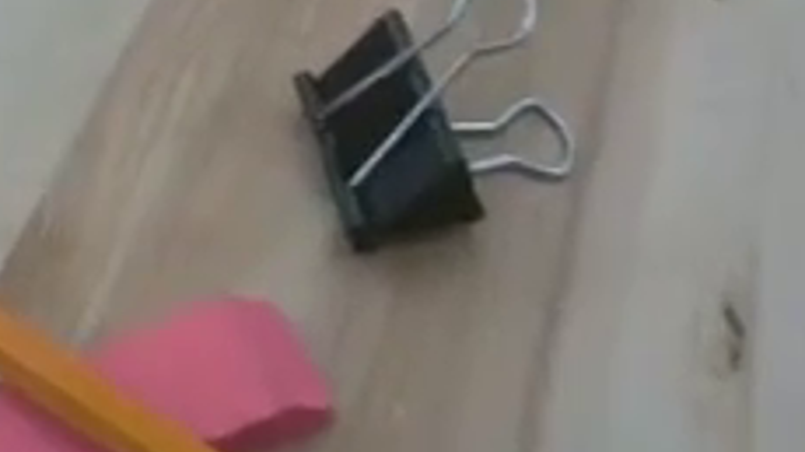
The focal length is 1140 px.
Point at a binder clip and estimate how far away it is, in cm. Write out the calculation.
Pixel: (390, 138)
Edges: (415, 41), (477, 220)
Size in the image = √((477 - 415)² + (220 - 41)²) = 189 px
True size ≈ 2.8 cm
Distance from the camera = focal length × true size / size in the image = 1140 × 2.8 / 189 = 16.9 cm
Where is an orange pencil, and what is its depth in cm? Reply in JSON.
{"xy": [148, 439], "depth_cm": 13.5}
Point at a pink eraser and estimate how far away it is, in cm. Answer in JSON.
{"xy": [218, 369], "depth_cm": 14.8}
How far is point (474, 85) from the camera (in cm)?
18.4
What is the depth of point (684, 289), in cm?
16.0
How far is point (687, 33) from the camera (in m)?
0.191
